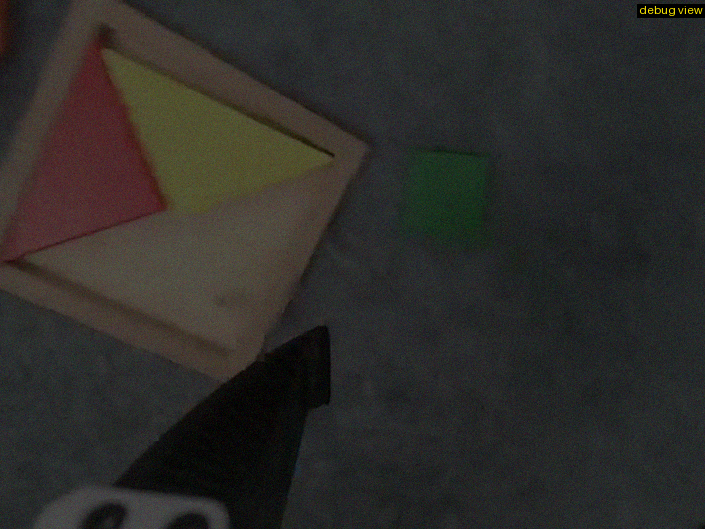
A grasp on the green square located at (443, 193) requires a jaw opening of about 4.0 cm.
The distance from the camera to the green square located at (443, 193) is 22.5 cm.
